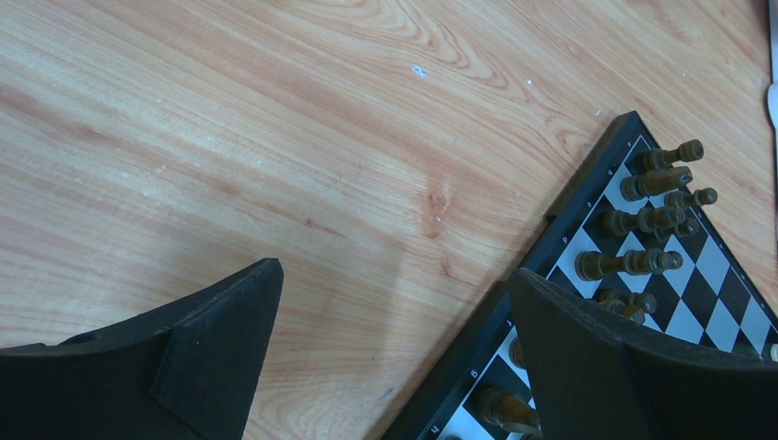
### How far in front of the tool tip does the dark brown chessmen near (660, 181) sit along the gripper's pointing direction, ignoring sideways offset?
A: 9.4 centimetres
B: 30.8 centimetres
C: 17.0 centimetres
A: 9.4 centimetres

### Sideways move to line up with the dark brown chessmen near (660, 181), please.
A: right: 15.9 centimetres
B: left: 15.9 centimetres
A: right: 15.9 centimetres

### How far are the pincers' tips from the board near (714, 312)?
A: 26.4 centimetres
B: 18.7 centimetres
A: 26.4 centimetres

